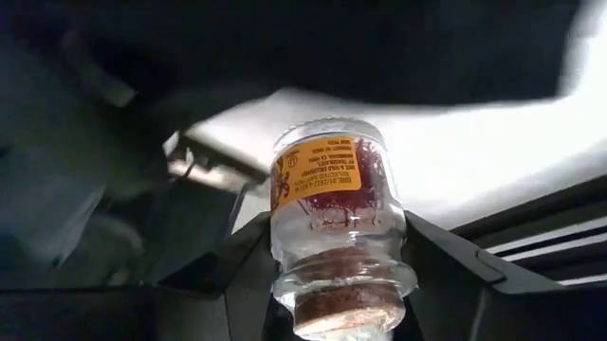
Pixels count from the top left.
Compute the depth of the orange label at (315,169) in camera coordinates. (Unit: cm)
8.8 centimetres from the camera.
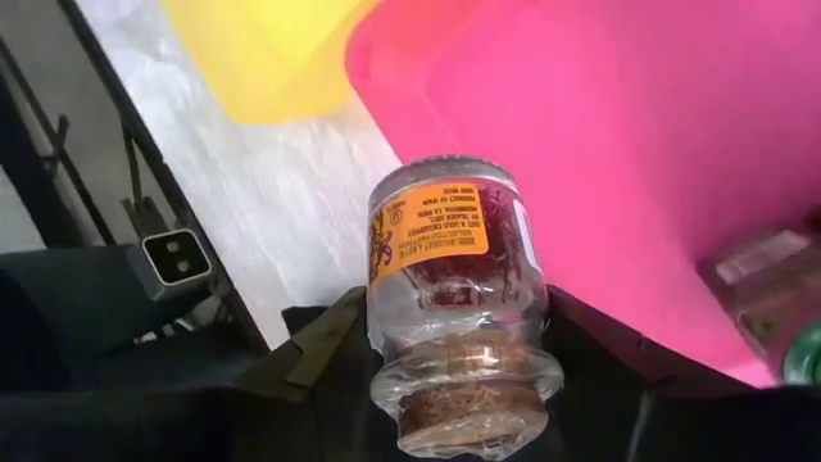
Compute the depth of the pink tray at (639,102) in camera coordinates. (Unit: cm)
21.0 centimetres from the camera.
